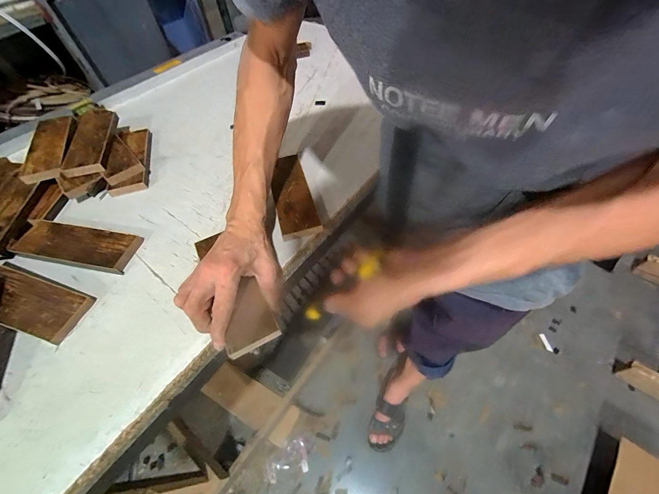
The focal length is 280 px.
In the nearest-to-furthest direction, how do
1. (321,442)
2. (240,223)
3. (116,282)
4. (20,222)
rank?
(240,223), (116,282), (20,222), (321,442)

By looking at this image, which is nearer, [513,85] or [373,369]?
[513,85]

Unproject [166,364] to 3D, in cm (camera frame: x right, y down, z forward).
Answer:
(-18.2, 13.1, 31.5)

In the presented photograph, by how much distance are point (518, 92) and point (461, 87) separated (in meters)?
0.033

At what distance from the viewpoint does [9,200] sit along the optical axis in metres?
0.442

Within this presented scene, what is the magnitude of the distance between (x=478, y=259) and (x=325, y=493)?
0.948m

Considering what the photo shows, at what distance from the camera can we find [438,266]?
0.273 m

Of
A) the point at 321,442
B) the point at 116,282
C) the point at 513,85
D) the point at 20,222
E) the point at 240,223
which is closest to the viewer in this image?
the point at 513,85

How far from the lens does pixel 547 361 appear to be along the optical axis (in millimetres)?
1028

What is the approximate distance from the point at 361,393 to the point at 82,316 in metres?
0.908

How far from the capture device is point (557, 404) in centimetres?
93.4

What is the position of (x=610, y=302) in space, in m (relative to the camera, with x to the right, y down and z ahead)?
(1.099, 0.215, 1.102)

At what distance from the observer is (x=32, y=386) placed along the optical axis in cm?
30.7

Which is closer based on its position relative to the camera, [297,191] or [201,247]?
[201,247]

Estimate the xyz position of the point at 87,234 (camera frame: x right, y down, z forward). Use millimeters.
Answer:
(-355, -19, 413)

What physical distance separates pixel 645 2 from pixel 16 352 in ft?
1.934

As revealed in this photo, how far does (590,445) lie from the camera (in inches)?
33.55

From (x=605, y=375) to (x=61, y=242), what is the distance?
152.4 centimetres

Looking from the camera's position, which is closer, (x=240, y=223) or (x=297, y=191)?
(x=240, y=223)

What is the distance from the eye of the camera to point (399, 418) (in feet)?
3.035

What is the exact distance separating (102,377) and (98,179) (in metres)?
0.327

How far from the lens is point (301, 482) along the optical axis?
86.8cm

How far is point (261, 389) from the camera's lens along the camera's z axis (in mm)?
978
